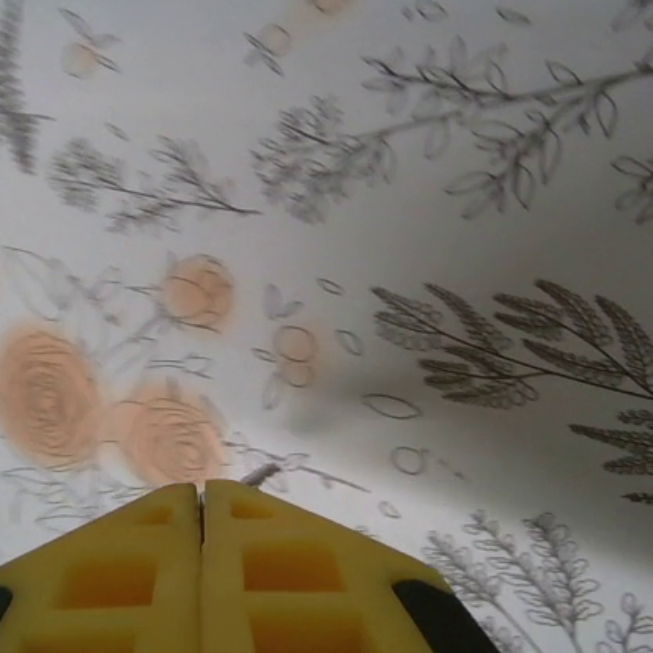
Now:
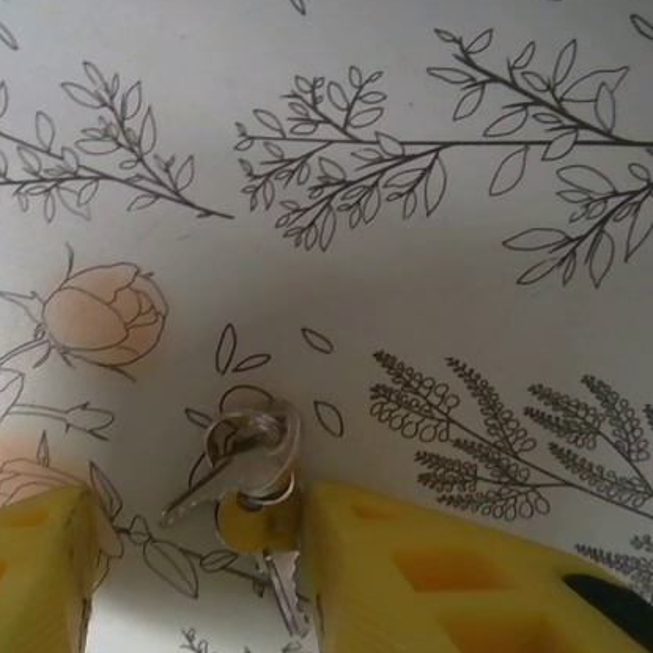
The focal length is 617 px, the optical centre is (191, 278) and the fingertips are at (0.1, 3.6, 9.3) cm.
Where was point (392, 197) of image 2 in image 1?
[359, 175]
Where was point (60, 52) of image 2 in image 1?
[147, 134]
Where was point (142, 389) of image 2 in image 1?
[225, 338]
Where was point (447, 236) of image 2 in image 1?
[403, 194]
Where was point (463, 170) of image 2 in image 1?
[403, 146]
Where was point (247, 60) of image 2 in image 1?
[251, 110]
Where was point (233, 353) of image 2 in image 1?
[277, 304]
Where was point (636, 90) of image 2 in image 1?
[515, 59]
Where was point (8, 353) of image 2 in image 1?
[143, 326]
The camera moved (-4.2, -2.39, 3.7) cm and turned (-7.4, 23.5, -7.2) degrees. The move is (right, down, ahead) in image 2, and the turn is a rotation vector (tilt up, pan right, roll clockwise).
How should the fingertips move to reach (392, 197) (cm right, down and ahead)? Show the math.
In image 1: (359, 175)
Lens distortion: small
Without the rotation = (359, 175) rotated by (7.4, -23.5, 7.2) degrees = (119, 100)
Disparity in x = 119 - 392 = -273 px
Pixels from centre = 119 - 191 = -72 px
Depth = (focal length · move right - pixels from centre · move ahead) / disparity = (617 · (-4.2) - (-72) · 3.7) / (-273) = (-2591.4 - (-266.4)) / (-273) = -2325 / (-273) = 8.5 cm
Right of the camera = (x - centre x) · depth / focal length = (392 - 191) · 8.5 / 617 = 2.8 cm
Down from the camera = (y - centre y) · depth / focal length = (197 - 278) · 8.5 / 617 = -1.1 cm
Offset = (right, down, depth) - fingertips = (2.8, -1.1, 8.5) - (0.1, 3.6, 9.3) = (2.7, -4.7, -0.8) cm
If I closed now, would that point be between the fingertips? no
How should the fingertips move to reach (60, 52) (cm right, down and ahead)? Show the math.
In image 1: (147, 134)
Lens distortion: small
Without the rotation = (147, 134) rotated by (7.4, -23.5, 7.2) degrees = (-111, 0)
Disparity in x = -111 - 60 = -171 px
Pixels from centre = -111 - 191 = -302 px
Depth = (focal length · move right - pixels from centre · move ahead) / disparity = (617 · (-4.2) - (-302) · 3.7) / (-171) = (-2591.4 - (-1117.4)) / (-171) = -1474 / (-171) = 8.6 cm
Right of the camera = (x - centre x) · depth / focal length = (60 - 191) · 8.6 / 617 = -1.8 cm
Down from the camera = (y - centre y) · depth / focal length = (52 - 278) · 8.6 / 617 = -3.2 cm
Offset = (right, down, depth) - fingertips = (-1.8, -3.2, 8.6) - (0.1, 3.6, 9.3) = (-1.9, -6.8, -0.7) cm
If I closed now, would that point be between the fingertips? no
